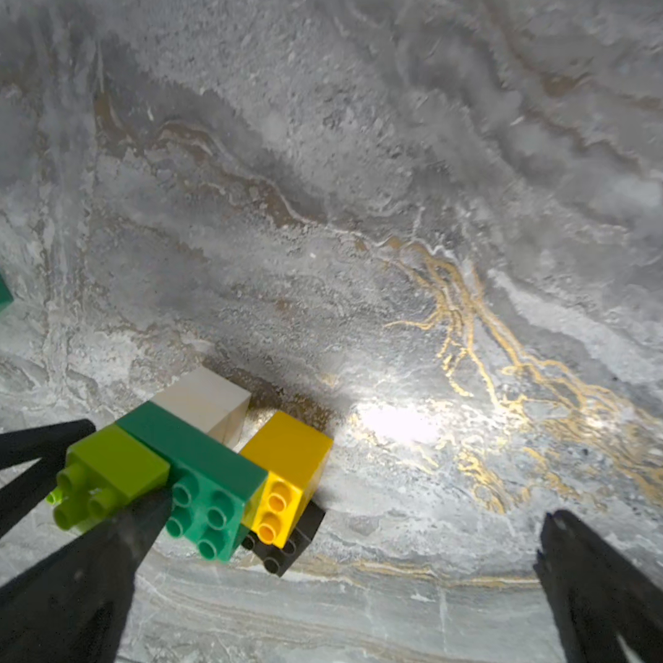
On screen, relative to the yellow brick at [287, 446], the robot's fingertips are lower.
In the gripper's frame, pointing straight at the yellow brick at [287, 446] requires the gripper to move down.
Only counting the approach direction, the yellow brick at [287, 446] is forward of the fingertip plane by 7.7 centimetres.
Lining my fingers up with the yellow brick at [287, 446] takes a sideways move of 2.8 centimetres to the left.
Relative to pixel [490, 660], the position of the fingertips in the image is higher.
